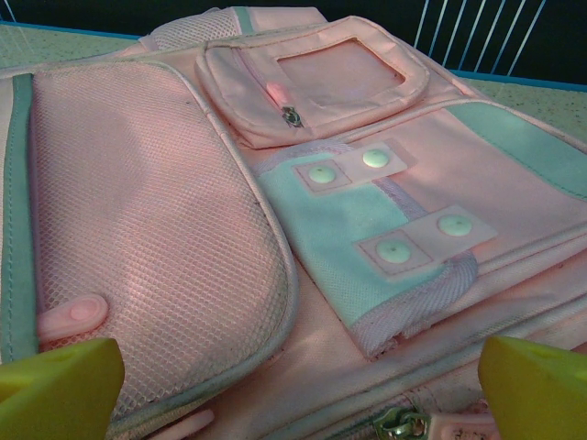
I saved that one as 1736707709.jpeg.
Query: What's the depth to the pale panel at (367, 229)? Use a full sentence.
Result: The estimated depth of the pale panel at (367, 229) from the camera is 157 mm.
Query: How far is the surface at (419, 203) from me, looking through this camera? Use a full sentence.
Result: The z-distance from the camera to the surface at (419, 203) is 170 mm.
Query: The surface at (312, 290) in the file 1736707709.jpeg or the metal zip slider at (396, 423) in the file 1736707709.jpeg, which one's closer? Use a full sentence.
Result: Of the metal zip slider at (396, 423) in the file 1736707709.jpeg and the surface at (312, 290) in the file 1736707709.jpeg, the one in front from the camera's view is the metal zip slider at (396, 423) in the file 1736707709.jpeg.
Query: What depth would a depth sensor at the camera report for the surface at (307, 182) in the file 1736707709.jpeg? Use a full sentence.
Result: The scene depth at the surface at (307, 182) in the file 1736707709.jpeg is 180 mm.
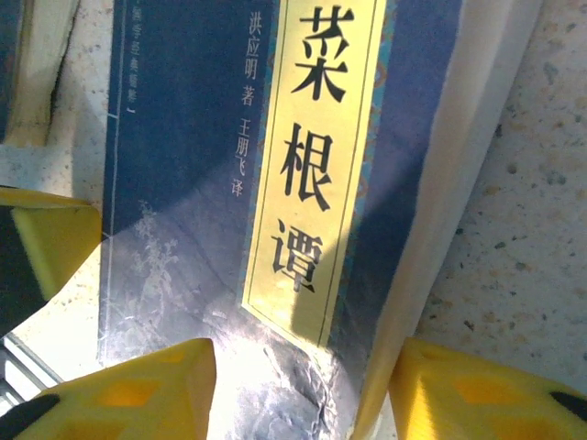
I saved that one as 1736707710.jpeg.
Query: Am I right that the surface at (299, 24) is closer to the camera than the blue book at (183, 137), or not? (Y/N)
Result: Y.
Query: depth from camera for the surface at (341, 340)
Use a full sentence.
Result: The estimated depth of the surface at (341, 340) from the camera is 86 mm.
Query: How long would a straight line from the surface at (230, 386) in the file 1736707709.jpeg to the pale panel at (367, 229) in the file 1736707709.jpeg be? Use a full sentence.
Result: The surface at (230, 386) in the file 1736707709.jpeg and the pale panel at (367, 229) in the file 1736707709.jpeg are 84 mm apart.
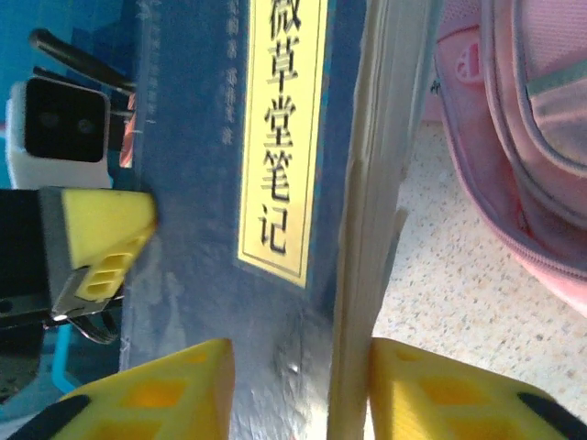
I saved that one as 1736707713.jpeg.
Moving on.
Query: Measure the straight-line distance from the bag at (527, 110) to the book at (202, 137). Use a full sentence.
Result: The bag at (527, 110) and the book at (202, 137) sit about 163 mm from each other.
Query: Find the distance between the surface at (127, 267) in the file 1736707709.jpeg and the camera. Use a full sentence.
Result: The camera sees the surface at (127, 267) in the file 1736707709.jpeg at a depth of 134 mm.
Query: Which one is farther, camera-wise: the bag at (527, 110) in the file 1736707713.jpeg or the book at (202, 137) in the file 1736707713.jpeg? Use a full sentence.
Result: Out of the bag at (527, 110) in the file 1736707713.jpeg and the book at (202, 137) in the file 1736707713.jpeg, the one further from the camera is the bag.
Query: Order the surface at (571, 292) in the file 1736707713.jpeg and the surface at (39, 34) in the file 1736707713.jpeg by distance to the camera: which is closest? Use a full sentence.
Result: Of the surface at (571, 292) in the file 1736707713.jpeg and the surface at (39, 34) in the file 1736707713.jpeg, the lower depth value goes to the surface at (571, 292) in the file 1736707713.jpeg.
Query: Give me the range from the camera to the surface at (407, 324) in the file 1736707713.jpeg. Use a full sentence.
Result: Relative to the camera, the surface at (407, 324) in the file 1736707713.jpeg sits at a depth of 309 mm.
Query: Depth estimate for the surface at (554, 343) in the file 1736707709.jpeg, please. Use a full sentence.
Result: The distance from the camera to the surface at (554, 343) in the file 1736707709.jpeg is 126 mm.
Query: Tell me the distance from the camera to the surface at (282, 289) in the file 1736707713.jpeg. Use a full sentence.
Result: The distance from the camera to the surface at (282, 289) in the file 1736707713.jpeg is 92 mm.
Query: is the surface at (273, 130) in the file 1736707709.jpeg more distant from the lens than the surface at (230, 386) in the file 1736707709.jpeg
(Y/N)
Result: Y.
